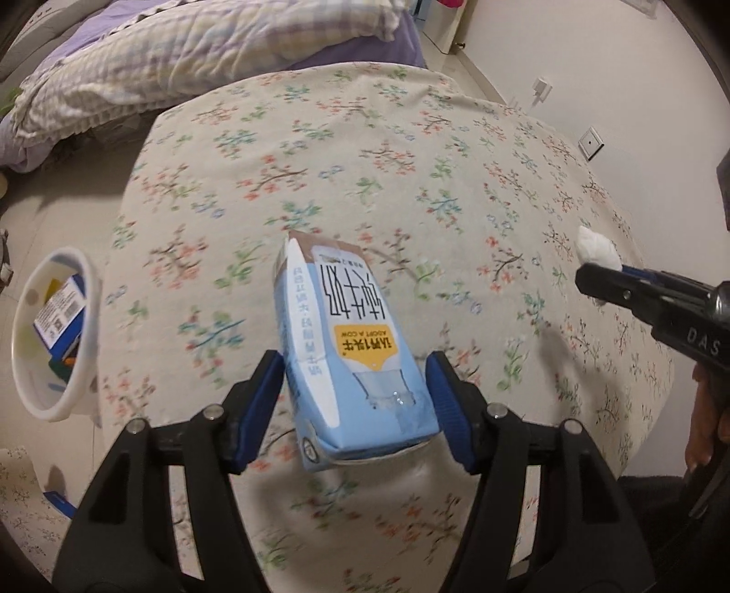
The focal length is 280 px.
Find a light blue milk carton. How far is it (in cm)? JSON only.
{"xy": [361, 400], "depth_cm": 9.2}
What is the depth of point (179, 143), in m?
0.235
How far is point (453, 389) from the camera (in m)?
0.087
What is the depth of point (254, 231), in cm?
19.8
